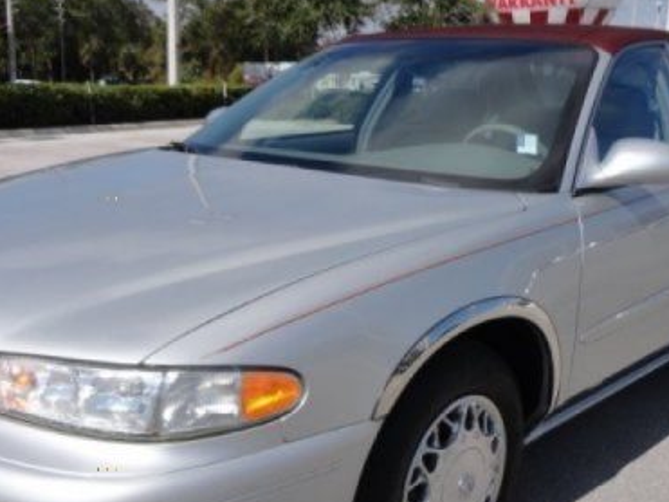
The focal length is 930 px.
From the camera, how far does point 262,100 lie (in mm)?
3945

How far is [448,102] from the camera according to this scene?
11.1 feet

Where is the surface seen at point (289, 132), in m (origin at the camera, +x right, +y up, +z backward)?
(-0.18, 0.47, -3.72)

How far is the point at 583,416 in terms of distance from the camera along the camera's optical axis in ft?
13.1

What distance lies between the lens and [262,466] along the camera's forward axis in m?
1.99

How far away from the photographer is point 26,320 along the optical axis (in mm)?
2062

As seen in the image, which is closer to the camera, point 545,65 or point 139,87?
point 545,65

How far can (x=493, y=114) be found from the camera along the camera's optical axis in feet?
10.7

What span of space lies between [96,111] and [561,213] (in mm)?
22587

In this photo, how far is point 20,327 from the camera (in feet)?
6.70

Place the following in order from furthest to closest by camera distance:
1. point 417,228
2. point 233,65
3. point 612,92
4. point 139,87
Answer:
1. point 233,65
2. point 139,87
3. point 612,92
4. point 417,228

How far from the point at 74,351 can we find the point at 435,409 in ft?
3.09

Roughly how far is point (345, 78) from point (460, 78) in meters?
0.59

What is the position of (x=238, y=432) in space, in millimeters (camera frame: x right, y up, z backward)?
(-206, -390, -1981)

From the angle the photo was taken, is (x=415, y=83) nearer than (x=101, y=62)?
Yes

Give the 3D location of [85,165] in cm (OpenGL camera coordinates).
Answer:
(-96, 33, -355)

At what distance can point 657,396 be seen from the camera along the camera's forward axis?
428 centimetres

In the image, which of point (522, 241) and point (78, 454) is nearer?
point (78, 454)

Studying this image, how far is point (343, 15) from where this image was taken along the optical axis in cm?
4110

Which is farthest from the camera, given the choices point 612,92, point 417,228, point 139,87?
point 139,87

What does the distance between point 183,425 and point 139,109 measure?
24.8 meters

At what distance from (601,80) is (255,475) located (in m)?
1.97

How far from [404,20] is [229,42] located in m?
21.3
